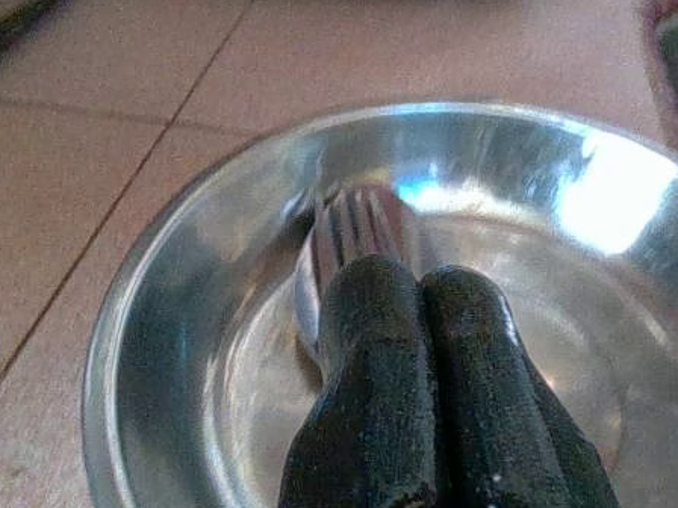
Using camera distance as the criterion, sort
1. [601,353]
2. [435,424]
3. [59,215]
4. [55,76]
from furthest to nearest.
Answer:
[55,76]
[59,215]
[601,353]
[435,424]

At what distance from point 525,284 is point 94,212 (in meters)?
0.138

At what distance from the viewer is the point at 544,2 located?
0.986 ft

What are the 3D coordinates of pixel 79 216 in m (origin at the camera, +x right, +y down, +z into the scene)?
(-0.082, -0.012, 0.199)

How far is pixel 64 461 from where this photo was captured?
0.144 metres

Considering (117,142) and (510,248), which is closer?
(510,248)

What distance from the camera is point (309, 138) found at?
0.179 meters

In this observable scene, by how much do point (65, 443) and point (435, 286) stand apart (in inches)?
4.17

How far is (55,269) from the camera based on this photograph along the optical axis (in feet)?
0.605

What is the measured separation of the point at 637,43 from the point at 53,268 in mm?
265

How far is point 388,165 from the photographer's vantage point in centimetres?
18.5

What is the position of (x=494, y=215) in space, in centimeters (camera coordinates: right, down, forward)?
(4.9, -1.2, 18.8)

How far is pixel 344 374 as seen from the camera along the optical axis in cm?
6.7

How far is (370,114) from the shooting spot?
0.181 metres

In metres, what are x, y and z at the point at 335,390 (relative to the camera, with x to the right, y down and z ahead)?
(0.000, 0.015, 0.066)

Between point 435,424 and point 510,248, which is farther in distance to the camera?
point 510,248

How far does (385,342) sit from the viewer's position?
0.071 metres

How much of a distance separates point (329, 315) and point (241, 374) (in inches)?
3.22

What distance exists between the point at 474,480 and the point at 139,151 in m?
0.191

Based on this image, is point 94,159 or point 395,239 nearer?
point 395,239

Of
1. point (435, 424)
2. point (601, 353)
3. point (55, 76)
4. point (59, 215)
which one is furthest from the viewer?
point (55, 76)

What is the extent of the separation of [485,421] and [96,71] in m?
0.240

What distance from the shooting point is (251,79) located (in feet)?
0.826
